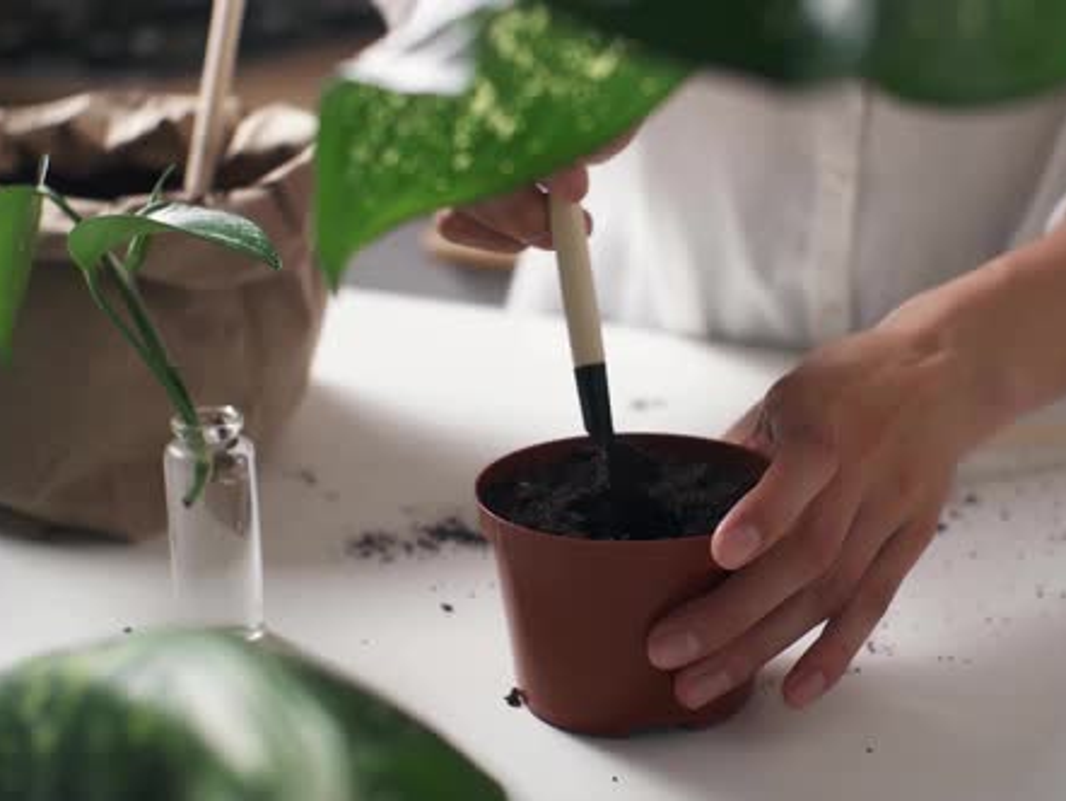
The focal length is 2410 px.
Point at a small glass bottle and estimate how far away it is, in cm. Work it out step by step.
Position in the image: (215, 527)
Edges: (208, 408), (223, 628)
Apparent size = √((223 − 208)² + (628 − 408)²) = 221 px
True size ≈ 8.5 cm
Distance = focal length × true size / apparent size = 2410 × 8.5 / 221 = 92.7 cm
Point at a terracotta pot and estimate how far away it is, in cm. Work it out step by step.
Position in the image: (601, 604)
Edges: (584, 440), (606, 734)
Apparent size = √((606 − 584)² + (734 − 440)²) = 295 px
True size ≈ 10.4 cm
Distance = focal length × true size / apparent size = 2410 × 10.4 / 295 = 85.0 cm
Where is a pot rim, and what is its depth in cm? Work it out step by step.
Position in the image: (587, 541)
Edges: (478, 507), (768, 464)
Apparent size = √((768 − 478)² + (507 − 464)²) = 293 px
True size ≈ 10.3 cm
Distance = focal length × true size / apparent size = 2410 × 10.3 / 293 = 84.7 cm
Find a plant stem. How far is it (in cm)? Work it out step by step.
Position in the image: (145, 348)
Edges: (39, 182), (208, 478)
Apparent size = √((208 − 39)² + (478 − 182)²) = 341 px
True size ≈ 12.6 cm
Distance = focal length × true size / apparent size = 2410 × 12.6 / 341 = 89.0 cm
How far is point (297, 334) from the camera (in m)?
1.06
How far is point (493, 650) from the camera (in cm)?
94.4
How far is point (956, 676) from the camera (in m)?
0.93
